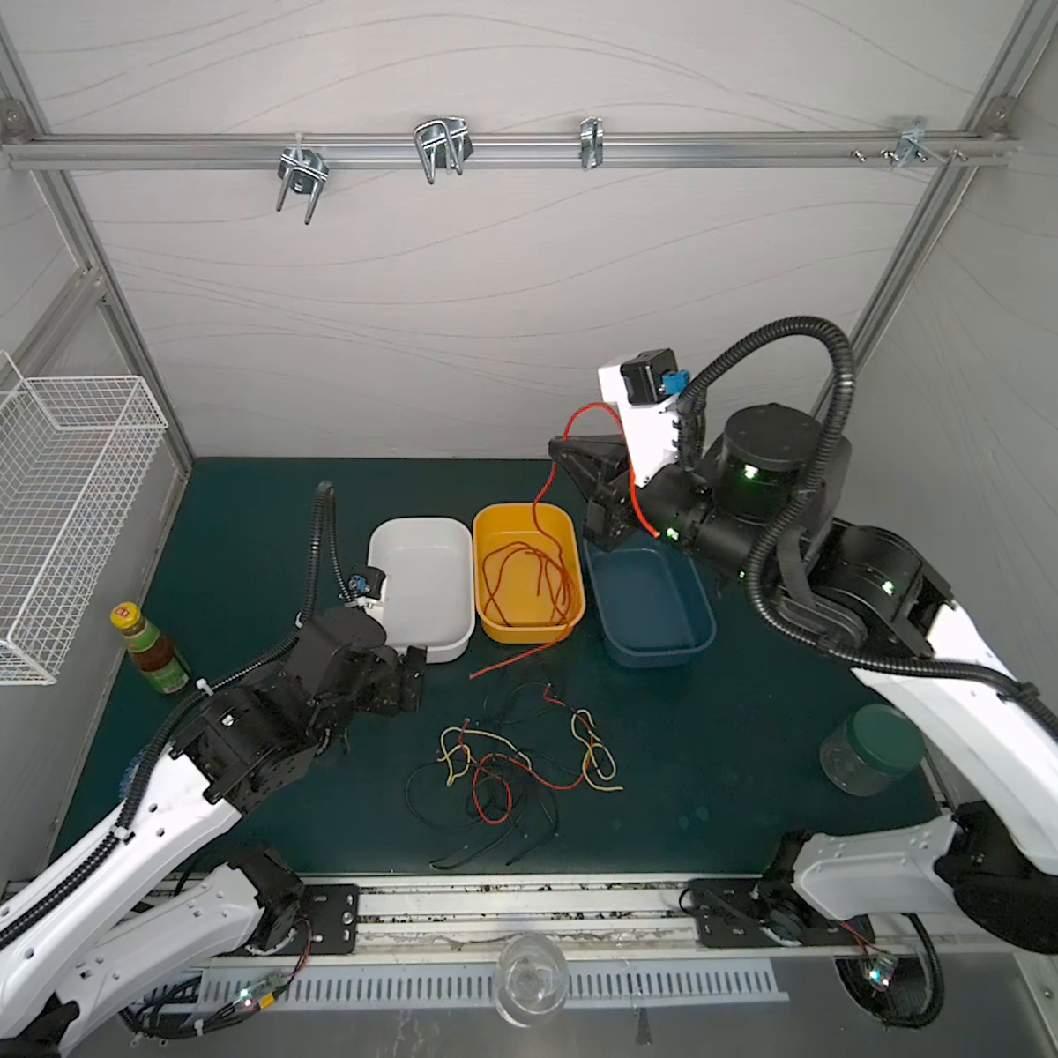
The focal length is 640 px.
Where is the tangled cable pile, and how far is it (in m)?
(498, 773), 0.850 m
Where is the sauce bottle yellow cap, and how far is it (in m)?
(152, 656), 0.850 m
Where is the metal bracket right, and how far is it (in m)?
(912, 139), 0.783 m
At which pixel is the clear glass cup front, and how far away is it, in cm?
(531, 972), 64.8 cm
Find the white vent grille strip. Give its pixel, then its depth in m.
(289, 985), 0.704 m
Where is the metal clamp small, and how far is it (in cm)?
(592, 151), 79.5 cm
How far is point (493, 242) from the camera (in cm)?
92.9
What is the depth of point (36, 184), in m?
0.843
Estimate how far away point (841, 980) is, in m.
0.713
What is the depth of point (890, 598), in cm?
39.0
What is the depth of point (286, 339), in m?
1.054
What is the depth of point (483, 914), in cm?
76.3
